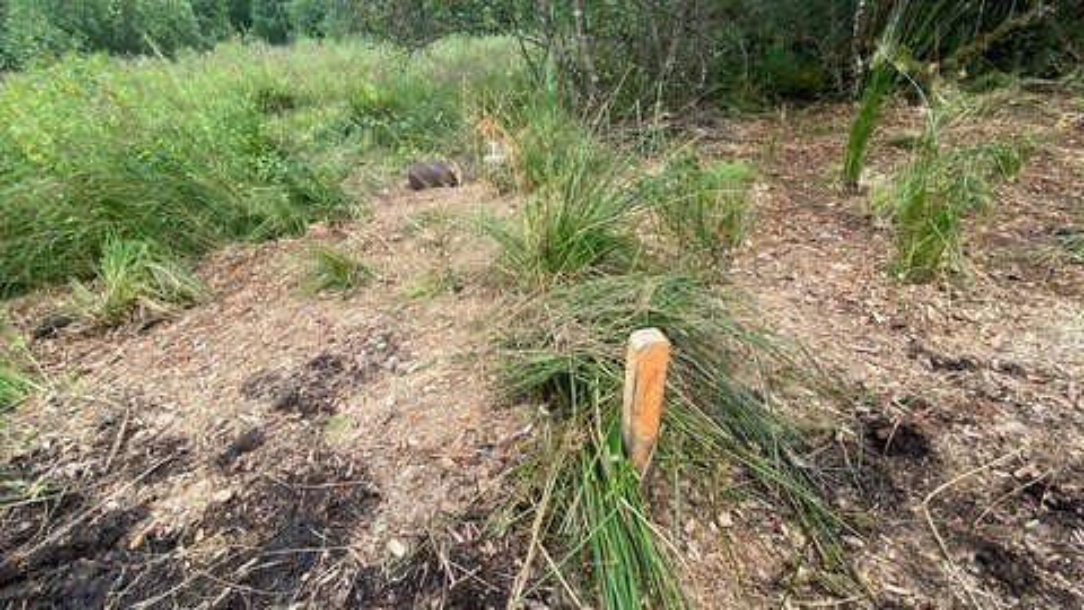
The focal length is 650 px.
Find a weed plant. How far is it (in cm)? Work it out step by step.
Pixel: (138, 283)
Edge pixels: (75, 288), (202, 283)
Size in pixels = sqrt((202 - 75)^2 + (288 - 283)^2) = 127 px
Real size: about 47.9 cm
Depth = focal length * real size / size in pixels = 650 * 47.9 / 127 = 245.2 cm
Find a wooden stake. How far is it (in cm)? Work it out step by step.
Pixel: (644, 394)
Edge pixels: (637, 468), (651, 328)
Size in pixels = sqrt((651 - 637)^2 + (468 - 328)^2) = 141 px
Real size: about 30.0 cm
Depth = focal length * real size / size in pixels = 650 * 30.0 / 141 = 138.3 cm
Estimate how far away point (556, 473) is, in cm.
153.6
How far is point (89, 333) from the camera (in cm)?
238.2
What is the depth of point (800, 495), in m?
1.567
